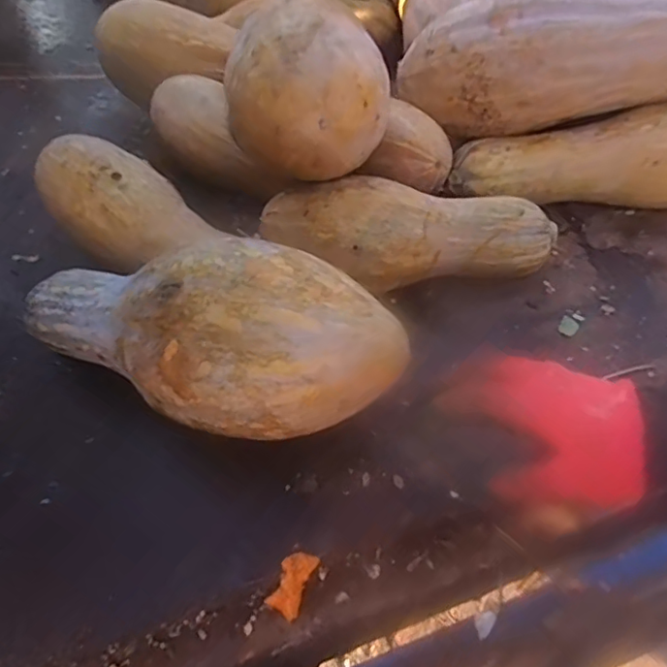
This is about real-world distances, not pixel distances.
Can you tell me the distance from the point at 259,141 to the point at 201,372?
0.237 m

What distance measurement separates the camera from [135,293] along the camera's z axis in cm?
43.5

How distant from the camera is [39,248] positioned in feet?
2.292

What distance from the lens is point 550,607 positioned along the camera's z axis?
0.442 metres

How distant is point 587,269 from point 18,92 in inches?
39.20

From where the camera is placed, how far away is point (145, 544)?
1.705 ft

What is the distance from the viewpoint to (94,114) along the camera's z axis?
0.937m

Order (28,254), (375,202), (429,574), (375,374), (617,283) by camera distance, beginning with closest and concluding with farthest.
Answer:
(375,374) → (429,574) → (375,202) → (617,283) → (28,254)

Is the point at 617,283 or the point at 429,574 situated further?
the point at 617,283

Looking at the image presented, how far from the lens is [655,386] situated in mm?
513

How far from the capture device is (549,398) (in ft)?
1.047

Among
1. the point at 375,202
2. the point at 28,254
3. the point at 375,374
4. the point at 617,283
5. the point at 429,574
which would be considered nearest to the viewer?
the point at 375,374

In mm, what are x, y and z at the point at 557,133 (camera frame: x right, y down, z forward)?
(251, -223, 622)

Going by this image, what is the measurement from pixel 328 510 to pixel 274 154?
324mm

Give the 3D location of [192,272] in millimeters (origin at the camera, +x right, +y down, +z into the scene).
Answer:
(-104, -44, 409)

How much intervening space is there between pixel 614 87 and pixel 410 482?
0.467 meters

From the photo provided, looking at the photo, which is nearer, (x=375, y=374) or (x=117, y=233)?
(x=375, y=374)

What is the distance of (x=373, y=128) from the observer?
501 mm

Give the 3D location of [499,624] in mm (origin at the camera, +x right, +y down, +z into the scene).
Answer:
(130, 227, 434)

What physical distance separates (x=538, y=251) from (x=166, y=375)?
15.05 inches

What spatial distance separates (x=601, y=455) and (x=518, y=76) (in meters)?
0.453

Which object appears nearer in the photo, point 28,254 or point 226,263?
point 226,263

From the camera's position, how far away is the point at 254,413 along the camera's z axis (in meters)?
0.403
